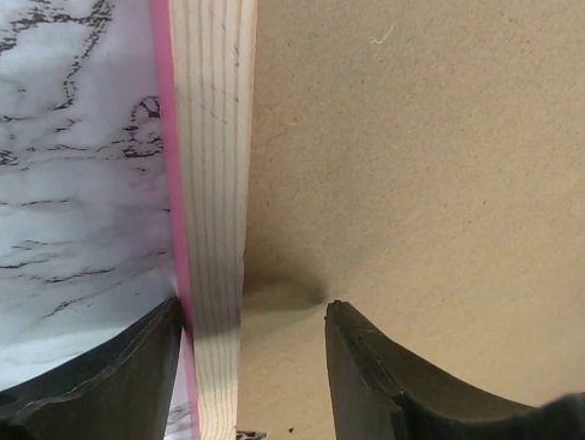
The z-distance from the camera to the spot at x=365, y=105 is 11.5 centimeters.
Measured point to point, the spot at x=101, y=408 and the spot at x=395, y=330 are 13.6 centimeters apart.
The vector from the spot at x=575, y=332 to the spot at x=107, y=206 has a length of 26.7 centimeters.
